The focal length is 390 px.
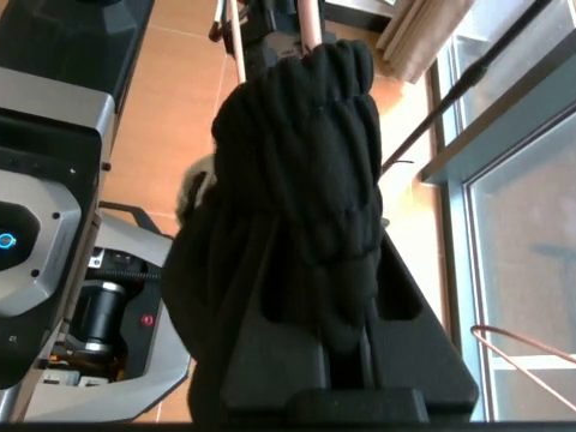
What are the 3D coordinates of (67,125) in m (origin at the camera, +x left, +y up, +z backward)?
(0.247, 0.102, -0.438)

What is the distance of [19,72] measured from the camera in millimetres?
439

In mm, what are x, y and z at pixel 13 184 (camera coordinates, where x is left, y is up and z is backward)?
(290, 34, -412)

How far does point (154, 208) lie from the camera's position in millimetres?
1441

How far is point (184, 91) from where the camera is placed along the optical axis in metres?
1.632

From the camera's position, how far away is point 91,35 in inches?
18.79

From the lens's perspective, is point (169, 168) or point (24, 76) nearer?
point (24, 76)

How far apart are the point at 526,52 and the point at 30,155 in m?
1.777

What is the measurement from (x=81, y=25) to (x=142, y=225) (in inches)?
28.52

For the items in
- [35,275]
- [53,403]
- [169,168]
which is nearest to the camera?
[35,275]

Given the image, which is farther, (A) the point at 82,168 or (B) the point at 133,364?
(B) the point at 133,364

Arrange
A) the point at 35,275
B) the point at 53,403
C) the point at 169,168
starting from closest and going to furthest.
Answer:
the point at 35,275 → the point at 53,403 → the point at 169,168

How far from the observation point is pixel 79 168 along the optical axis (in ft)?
1.483

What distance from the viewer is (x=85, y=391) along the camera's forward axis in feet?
3.018

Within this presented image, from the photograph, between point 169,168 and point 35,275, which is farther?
point 169,168

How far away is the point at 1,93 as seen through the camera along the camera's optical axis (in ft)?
1.400

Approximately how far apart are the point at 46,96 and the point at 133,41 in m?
0.130

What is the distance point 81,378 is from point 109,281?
0.836 ft

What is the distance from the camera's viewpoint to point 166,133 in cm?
155.2

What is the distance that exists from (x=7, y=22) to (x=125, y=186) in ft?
3.393

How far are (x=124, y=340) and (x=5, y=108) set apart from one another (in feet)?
2.416

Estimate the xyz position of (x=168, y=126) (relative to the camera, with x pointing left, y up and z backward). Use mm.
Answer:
(475, 362, -1565)

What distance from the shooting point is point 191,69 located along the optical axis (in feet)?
5.506
